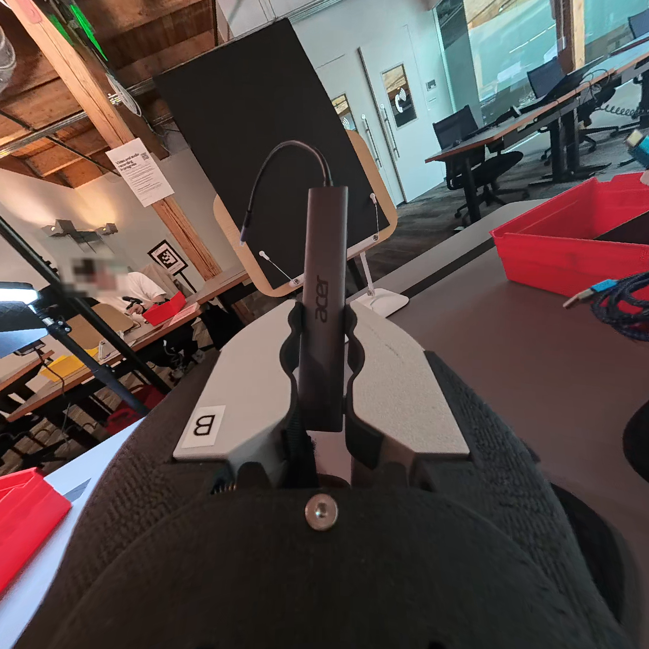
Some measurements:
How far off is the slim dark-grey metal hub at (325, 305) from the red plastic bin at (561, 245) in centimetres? 42.0
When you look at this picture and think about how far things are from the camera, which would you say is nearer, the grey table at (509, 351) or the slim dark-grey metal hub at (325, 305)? slim dark-grey metal hub
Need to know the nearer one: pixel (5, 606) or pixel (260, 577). pixel (260, 577)
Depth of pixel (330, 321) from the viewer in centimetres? 13.0
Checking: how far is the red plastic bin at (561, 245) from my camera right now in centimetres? 37.5
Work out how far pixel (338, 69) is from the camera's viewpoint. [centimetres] 411.1
